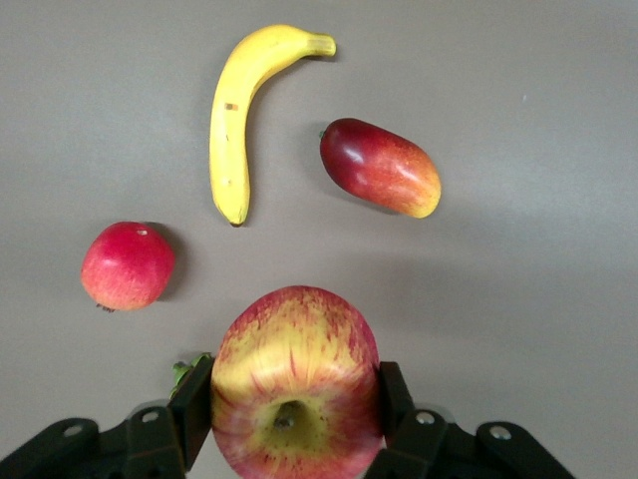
### What's the difference between how far pixel x=393, y=198 is and how far the apple at x=295, y=384 is from the camera?
a. 41 centimeters b. 22 centimeters
b.

### Given the red fruit at x=126, y=264 and pixel x=559, y=321, return the one closer to the camera.
a. the red fruit at x=126, y=264 b. pixel x=559, y=321
a.

### Determine whether pixel x=155, y=312 or pixel x=220, y=180 is closer to the camera.
a. pixel x=220, y=180 b. pixel x=155, y=312
a.

### Could you estimate how far pixel x=254, y=40 is from the camera?
a. 5 centimeters b. 18 centimeters c. 10 centimeters d. 33 centimeters
d.

### How far back from the lens is pixel x=452, y=362?
a. 75 centimeters b. 13 centimeters c. 23 centimeters d. 42 centimeters
d.

### How far back from the lens is pixel x=72, y=253?
a. 39 centimeters b. 22 centimeters
a.

